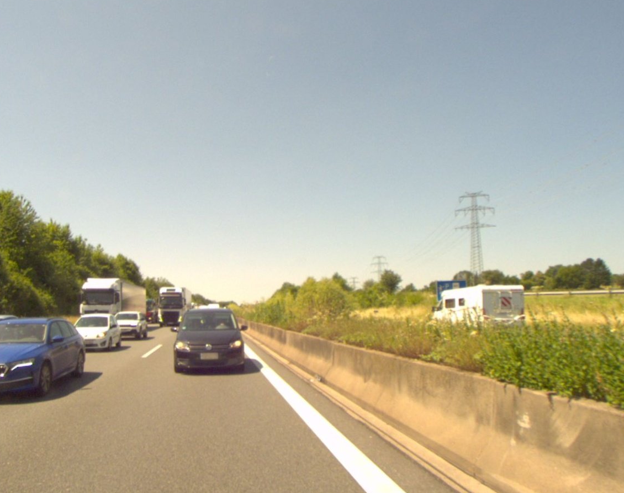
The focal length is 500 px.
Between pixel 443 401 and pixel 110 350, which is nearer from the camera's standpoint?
pixel 443 401

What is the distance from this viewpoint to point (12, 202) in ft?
163

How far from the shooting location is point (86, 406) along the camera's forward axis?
8.07 m

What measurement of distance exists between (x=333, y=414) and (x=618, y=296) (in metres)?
36.6

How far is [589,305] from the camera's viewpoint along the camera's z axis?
37.1 metres

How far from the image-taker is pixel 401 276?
77.4 metres

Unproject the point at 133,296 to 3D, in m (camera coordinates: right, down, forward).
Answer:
(-15.14, 4.13, 40.10)

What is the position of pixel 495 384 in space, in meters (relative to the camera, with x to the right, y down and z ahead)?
(1.59, 1.27, 4.80)

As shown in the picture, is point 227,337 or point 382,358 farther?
point 227,337

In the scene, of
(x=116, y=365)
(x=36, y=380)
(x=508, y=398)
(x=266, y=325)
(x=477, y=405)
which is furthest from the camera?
(x=266, y=325)

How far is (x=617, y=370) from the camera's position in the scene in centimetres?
364

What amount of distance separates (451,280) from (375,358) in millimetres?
44660

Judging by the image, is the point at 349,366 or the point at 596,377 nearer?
the point at 596,377

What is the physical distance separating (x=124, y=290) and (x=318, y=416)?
1255 inches

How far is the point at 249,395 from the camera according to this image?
9332 mm

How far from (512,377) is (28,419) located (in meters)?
6.77

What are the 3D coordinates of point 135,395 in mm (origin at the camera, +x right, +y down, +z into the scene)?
(-3528, 2914, 9187)

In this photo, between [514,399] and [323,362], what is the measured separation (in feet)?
23.2

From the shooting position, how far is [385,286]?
76589 mm

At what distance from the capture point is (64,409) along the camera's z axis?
7793mm

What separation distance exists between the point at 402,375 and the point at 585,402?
10.3 ft

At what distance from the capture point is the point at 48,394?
8592 mm

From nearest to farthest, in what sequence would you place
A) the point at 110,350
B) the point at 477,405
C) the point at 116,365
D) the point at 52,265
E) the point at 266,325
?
the point at 477,405
the point at 116,365
the point at 110,350
the point at 266,325
the point at 52,265
